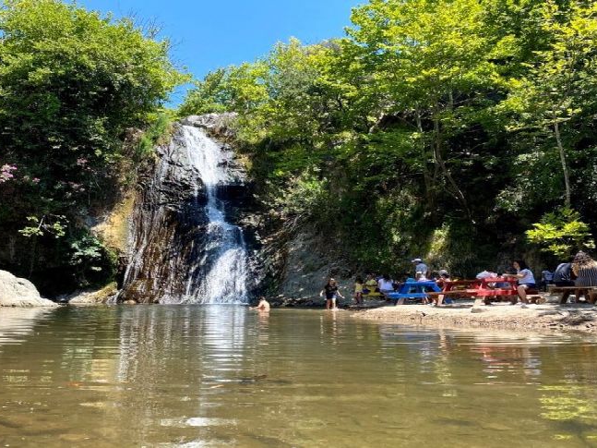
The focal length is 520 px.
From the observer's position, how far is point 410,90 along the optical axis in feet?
60.8

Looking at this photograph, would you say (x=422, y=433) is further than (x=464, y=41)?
No

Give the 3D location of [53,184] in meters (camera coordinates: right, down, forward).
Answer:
(-11.70, -1.90, 24.43)

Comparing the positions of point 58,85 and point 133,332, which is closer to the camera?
point 133,332

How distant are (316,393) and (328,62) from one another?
19587mm

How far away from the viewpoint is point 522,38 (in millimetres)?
20728

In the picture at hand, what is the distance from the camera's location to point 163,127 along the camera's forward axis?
91.6ft

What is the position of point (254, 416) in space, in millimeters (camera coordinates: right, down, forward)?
(-271, 1171, 3164)

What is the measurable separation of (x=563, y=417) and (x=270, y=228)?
21.6 metres

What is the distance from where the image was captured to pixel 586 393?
3.85 m

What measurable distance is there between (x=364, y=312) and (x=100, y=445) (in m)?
12.1

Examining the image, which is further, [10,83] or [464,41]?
[10,83]

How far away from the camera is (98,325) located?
385 inches

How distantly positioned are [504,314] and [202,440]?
902 cm

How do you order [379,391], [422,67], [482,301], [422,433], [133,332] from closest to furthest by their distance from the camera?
1. [422,433]
2. [379,391]
3. [133,332]
4. [482,301]
5. [422,67]

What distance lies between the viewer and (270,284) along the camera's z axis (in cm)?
2245

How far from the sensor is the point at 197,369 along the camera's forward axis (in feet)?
15.7

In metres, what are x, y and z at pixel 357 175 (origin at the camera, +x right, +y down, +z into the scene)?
(2.57, -2.13, 22.77)

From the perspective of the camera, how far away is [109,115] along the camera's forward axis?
1052 inches

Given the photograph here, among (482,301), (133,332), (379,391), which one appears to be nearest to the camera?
(379,391)

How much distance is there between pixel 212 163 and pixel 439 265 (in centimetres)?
1347

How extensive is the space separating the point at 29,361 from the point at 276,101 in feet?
69.9

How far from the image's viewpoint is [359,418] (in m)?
3.12
